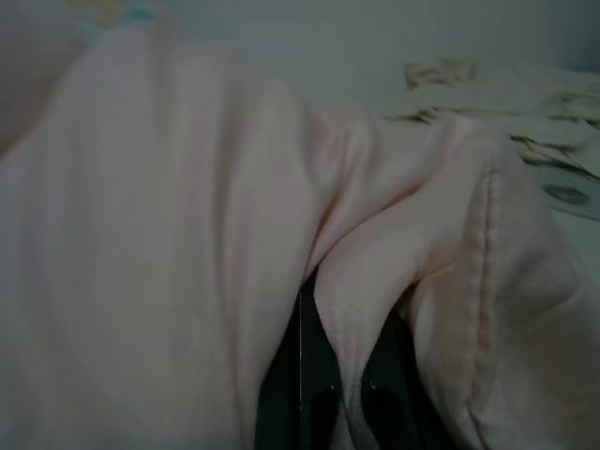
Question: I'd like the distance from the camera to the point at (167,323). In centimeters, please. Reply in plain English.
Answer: 7.3 cm from the camera.

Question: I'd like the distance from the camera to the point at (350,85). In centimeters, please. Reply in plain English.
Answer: 92.3 cm from the camera.

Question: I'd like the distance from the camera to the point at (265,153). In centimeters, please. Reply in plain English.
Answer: 10.4 cm from the camera.

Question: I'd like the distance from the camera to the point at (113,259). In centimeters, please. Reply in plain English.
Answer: 8.1 cm from the camera.

